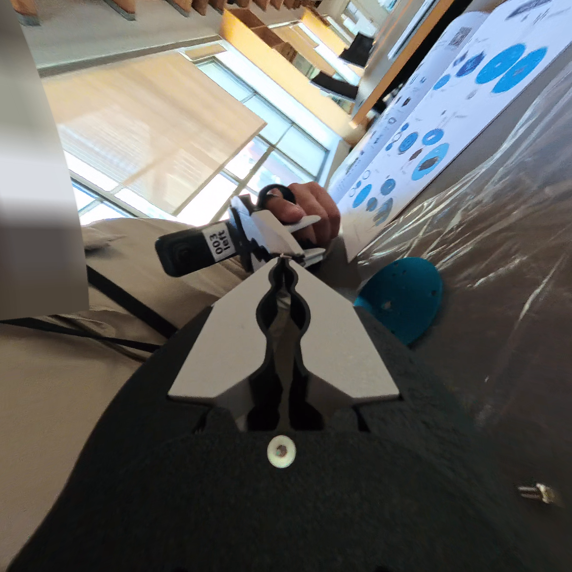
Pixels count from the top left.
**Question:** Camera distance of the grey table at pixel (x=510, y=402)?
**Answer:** 3.6 inches from the camera.

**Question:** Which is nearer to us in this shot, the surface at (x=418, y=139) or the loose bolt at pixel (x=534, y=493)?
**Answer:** Going with the loose bolt at pixel (x=534, y=493).

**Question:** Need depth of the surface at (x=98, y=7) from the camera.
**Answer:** Looks like 98.6 inches.

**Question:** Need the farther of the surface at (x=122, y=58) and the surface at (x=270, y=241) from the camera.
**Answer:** The surface at (x=122, y=58).

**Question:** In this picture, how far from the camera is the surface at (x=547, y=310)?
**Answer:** Maybe 3.8 inches.

